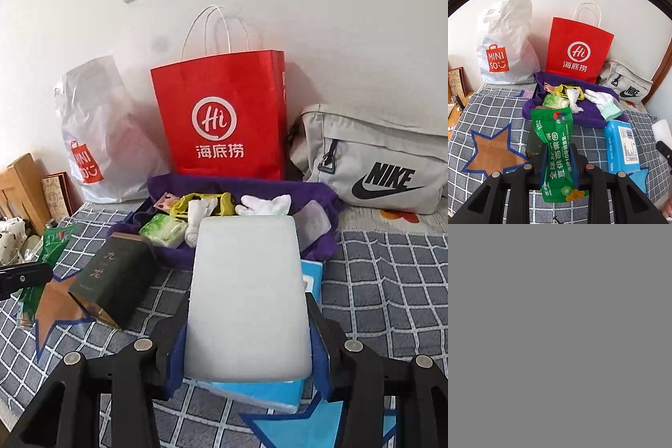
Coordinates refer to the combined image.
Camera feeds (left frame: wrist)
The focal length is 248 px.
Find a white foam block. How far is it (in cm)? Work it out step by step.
Location: (246, 299)
Opposite edges: (189, 299), (304, 299)
Size in pixels = 304 - 189 = 115 px
Real size ≈ 5.0 cm
Depth = focal length · real size / size in pixels = 248 · 5.0 / 115 = 10.8 cm
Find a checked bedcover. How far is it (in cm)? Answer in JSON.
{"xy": [424, 283], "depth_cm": 28.8}
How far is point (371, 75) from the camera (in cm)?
38.5
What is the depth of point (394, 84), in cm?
38.0
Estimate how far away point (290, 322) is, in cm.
9.7
